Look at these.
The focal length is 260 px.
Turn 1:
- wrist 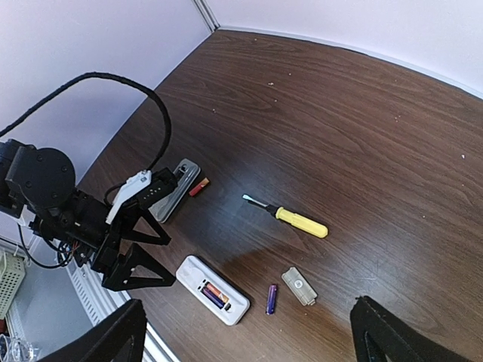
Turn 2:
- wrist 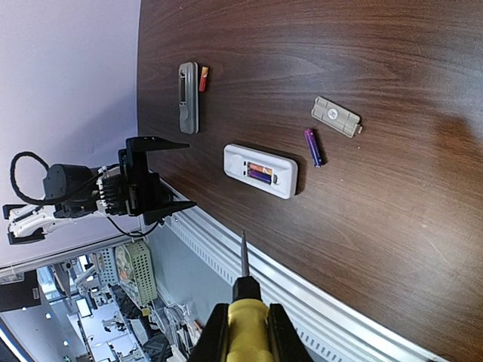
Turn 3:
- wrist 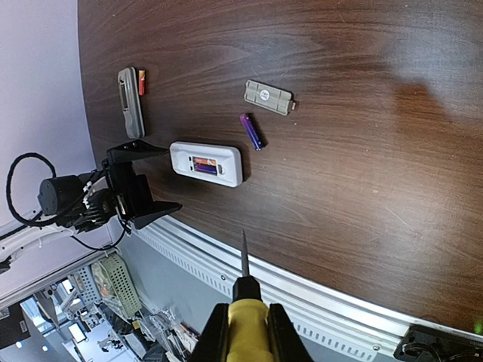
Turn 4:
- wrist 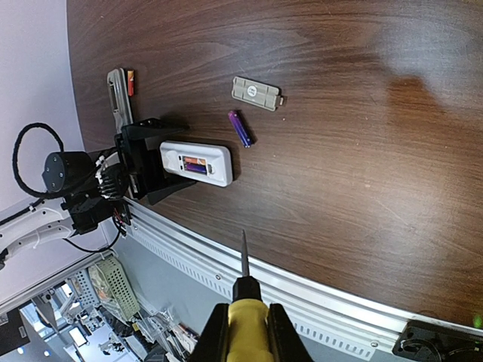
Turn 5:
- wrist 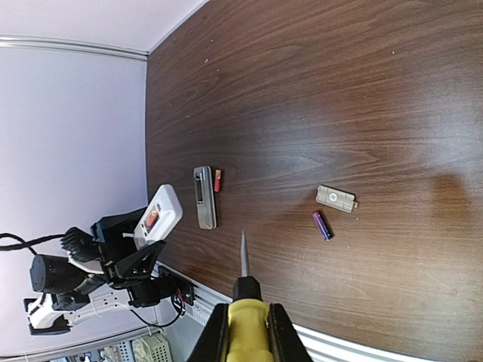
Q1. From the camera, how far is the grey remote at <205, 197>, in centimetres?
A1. 52.3 cm

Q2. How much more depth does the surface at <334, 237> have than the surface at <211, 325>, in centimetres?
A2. 26.6 cm

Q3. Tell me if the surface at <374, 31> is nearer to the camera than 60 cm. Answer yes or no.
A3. yes

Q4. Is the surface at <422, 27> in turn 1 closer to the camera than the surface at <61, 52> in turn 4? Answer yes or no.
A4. yes

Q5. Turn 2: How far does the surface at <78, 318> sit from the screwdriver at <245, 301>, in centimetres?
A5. 482.0 cm

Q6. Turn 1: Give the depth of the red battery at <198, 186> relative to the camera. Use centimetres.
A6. 46.8 cm

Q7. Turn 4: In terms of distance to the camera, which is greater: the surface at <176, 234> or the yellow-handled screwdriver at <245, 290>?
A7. the surface at <176, 234>

